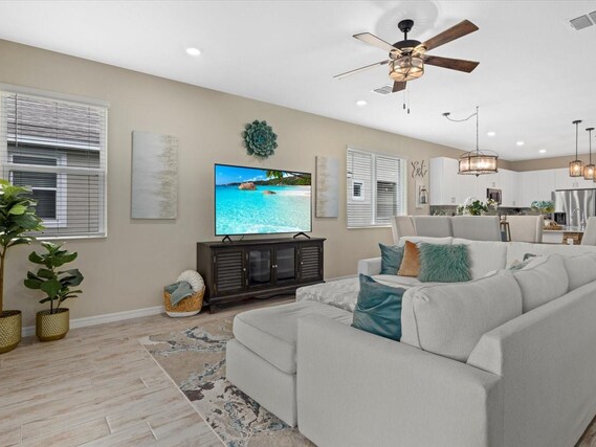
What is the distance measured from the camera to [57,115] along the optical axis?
11.5ft

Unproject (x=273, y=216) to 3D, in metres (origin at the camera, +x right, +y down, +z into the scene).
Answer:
(-0.32, -0.10, 4.78)

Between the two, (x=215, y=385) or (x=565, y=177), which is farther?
(x=565, y=177)

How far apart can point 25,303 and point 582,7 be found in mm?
5288

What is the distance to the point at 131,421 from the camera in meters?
1.97

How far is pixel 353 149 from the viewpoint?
6028 millimetres

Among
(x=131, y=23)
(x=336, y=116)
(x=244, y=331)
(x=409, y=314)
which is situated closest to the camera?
(x=409, y=314)

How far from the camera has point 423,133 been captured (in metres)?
6.70

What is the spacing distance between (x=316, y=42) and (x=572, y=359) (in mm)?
2989

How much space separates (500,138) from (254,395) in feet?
23.5

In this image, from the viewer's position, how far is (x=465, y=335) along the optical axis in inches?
47.6

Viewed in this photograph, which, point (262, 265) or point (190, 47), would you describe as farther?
point (262, 265)

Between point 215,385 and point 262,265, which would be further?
point 262,265

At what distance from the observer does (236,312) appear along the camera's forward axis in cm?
410

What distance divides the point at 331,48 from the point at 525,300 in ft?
9.09

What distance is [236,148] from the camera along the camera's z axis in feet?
15.3

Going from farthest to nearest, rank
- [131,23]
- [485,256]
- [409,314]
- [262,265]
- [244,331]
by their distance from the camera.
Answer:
[262,265], [485,256], [131,23], [244,331], [409,314]

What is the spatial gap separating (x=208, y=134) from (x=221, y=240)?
1.34 meters

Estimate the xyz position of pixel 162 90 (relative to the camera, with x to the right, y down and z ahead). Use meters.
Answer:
(-1.55, -1.53, 4.08)

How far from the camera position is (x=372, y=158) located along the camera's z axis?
638 centimetres

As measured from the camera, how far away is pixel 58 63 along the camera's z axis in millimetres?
3483

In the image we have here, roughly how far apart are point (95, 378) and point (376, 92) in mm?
4194

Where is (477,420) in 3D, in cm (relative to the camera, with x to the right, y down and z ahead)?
(52, 57, 101)
